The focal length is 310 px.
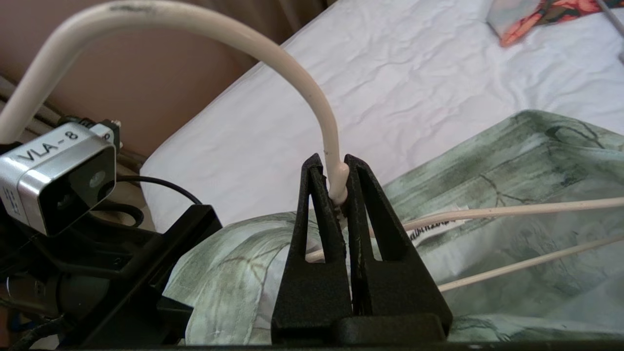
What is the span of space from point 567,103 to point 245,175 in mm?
583

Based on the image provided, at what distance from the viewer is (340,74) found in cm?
69.8

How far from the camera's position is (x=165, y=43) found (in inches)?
53.38

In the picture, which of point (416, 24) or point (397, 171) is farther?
point (416, 24)

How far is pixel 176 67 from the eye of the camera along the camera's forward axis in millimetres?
1437

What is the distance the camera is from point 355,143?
1.966ft

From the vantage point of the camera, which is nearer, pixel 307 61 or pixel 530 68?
pixel 530 68

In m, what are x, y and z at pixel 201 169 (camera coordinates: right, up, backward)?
(-0.253, 0.017, -0.707)

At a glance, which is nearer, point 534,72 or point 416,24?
point 534,72

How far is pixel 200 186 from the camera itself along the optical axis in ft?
2.23

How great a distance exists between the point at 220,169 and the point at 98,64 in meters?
0.99

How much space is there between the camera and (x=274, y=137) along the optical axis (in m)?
0.68

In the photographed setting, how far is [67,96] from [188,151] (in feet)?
3.00

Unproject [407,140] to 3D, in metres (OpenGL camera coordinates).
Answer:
(0.170, 0.065, -0.566)

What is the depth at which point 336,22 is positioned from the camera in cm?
77.5

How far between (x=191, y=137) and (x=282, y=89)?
255mm

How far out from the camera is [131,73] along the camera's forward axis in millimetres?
1346
